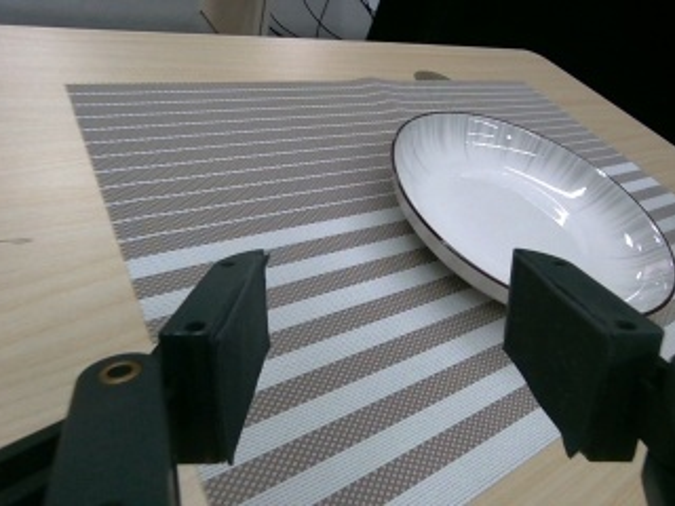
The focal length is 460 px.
farther from camera: the spot at <245, 450> than the spot at <598, 243>? Answer: no
The spot at <277, 338> closer than 30cm to the lens? Answer: yes
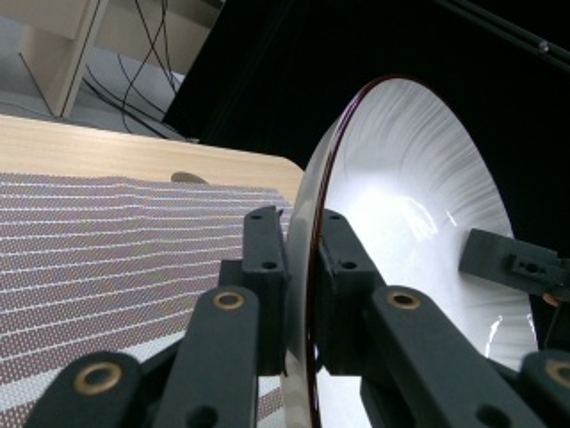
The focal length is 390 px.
farther from camera: the spot at <38, 348> than the spot at <510, 157>? Answer: no
The spot at <419, 148> closer than 44cm to the lens? Answer: yes
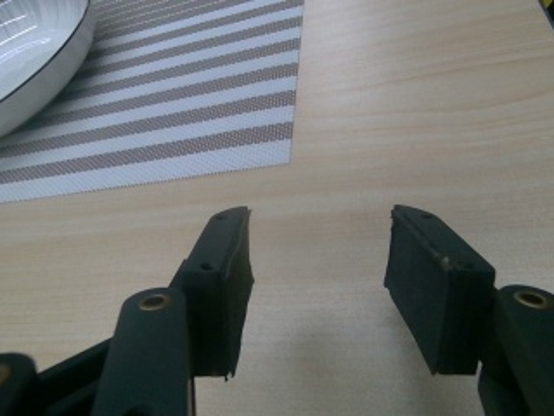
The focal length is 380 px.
farther from camera: the spot at <296, 264> than the spot at <388, 61>? Answer: no
The spot at <518, 59> closer than 9.2cm to the lens? Answer: no
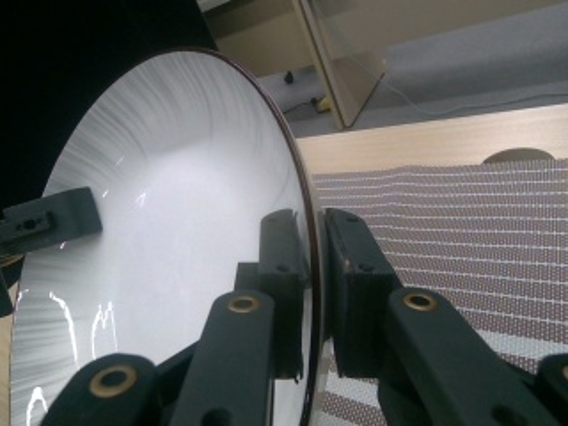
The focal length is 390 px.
farther from camera: the spot at <560, 171> than the spot at <471, 77>? Answer: no
The spot at <554, 29> closer than 300cm to the lens? Answer: yes
